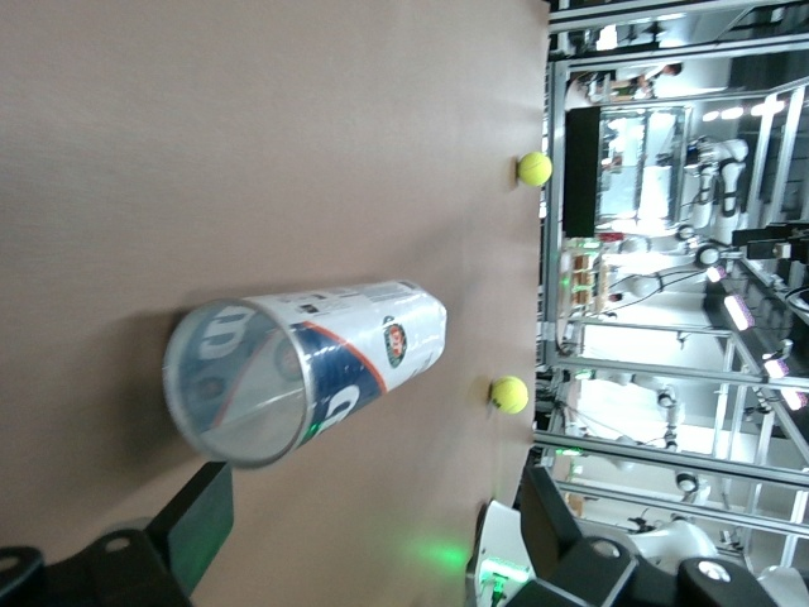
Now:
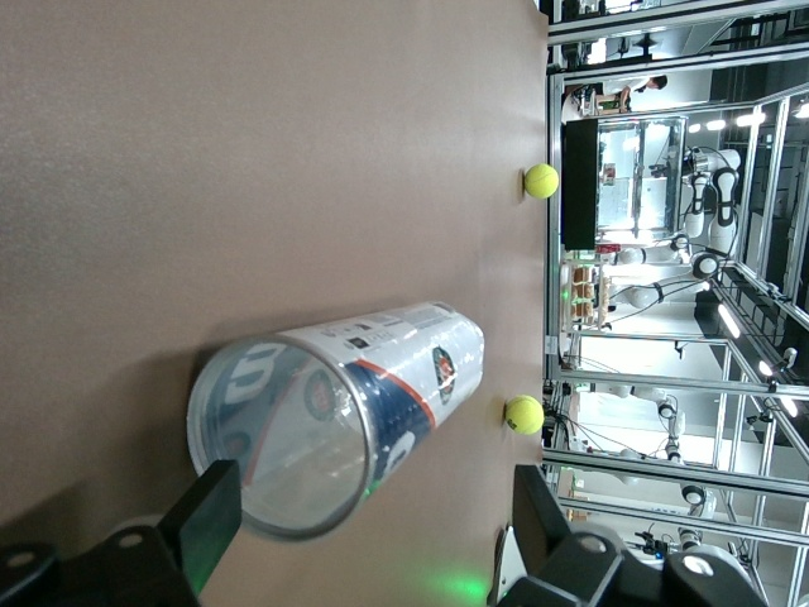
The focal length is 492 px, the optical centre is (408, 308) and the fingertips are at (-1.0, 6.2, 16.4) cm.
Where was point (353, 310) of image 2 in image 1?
[322, 284]
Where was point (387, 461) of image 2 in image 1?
[327, 410]
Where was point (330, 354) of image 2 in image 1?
[280, 317]
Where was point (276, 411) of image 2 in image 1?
[248, 367]
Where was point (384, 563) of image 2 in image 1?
[354, 517]
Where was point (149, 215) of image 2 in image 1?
[133, 197]
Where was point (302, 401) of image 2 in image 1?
[272, 362]
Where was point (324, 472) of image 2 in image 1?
[288, 417]
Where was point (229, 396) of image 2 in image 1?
[204, 352]
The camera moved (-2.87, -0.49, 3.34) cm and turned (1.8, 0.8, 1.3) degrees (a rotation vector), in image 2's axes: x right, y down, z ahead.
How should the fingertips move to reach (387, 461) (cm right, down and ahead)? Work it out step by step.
Same point in image 1: (327, 410)
Lens distortion: small
Without the rotation = (327, 410) rotated by (-1.8, -0.8, -1.3) degrees = (322, 428)
Disparity in x = 322 - 387 = -65 px
Pixels from centre = 322 - 408 = -86 px
Depth = (focal length · move right - pixels from centre · move ahead) / disparity = (492 · (-2.87) - (-86) · 3.34) / (-65) = (-1412.04 - (-287.24)) / (-65) = -1124.8 / (-65) = 17.3 cm
Right of the camera = (x - centre x) · depth / focal length = (387 - 408) · 17.3 / 492 = -0.7 cm
Down from the camera = (y - centre y) · depth / focal length = (461 - 308) · 17.3 / 492 = 5.4 cm
From the fingertips = (right, down, depth) - fingertips = (-0.7, 5.4, 17.3) - (-1.0, 6.2, 16.4) = (0.3, -0.8, 0.9) cm
If I closed now, would that point be between the fingertips? maybe
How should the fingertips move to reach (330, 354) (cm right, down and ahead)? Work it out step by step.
Same point in image 1: (280, 317)
Lens distortion: small
Without the rotation = (280, 317) rotated by (-1.8, -0.8, -1.3) degrees = (273, 336)
Disparity in x = 273 - 330 = -57 px
Pixels from centre = 273 - 408 = -135 px
Depth = (focal length · move right - pixels from centre · move ahead) / disparity = (492 · (-2.87) - (-135) · 3.34) / (-57) = (-1412.04 - (-450.9)) / (-57) = -961.14 / (-57) = 16.9 cm
Right of the camera = (x - centre x) · depth / focal length = (330 - 408) · 16.9 / 492 = -2.7 cm
Down from the camera = (y - centre y) · depth / focal length = (354 - 308) · 16.9 / 492 = 1.6 cm
From the fingertips = (right, down, depth) - fingertips = (-2.7, 1.6, 16.9) - (-1.0, 6.2, 16.4) = (-1.7, -4.6, 0.5) cm
If I closed now, would that point be between the fingertips? no
